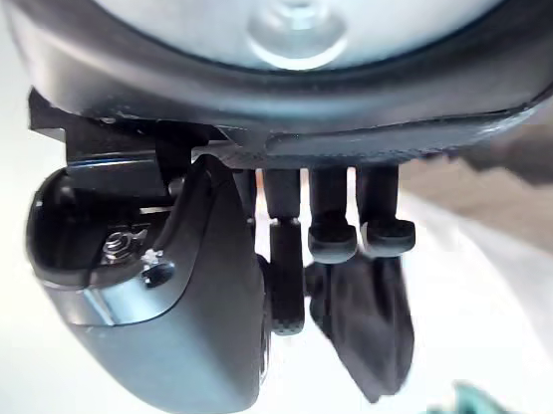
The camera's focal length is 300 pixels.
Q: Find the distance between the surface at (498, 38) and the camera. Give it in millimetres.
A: Around 47 millimetres
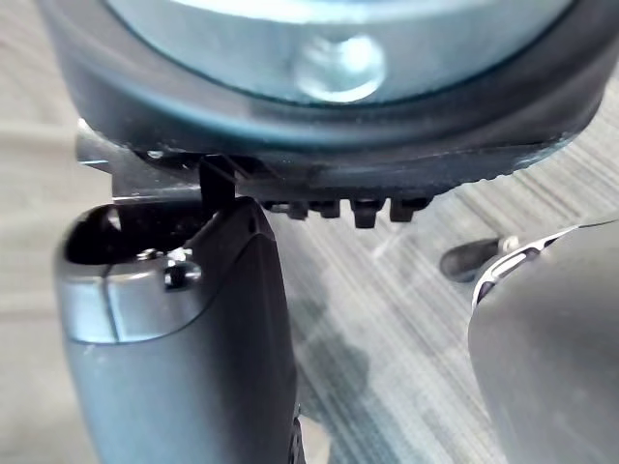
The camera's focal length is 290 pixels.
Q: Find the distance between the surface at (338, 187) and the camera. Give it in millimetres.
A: Around 78 millimetres
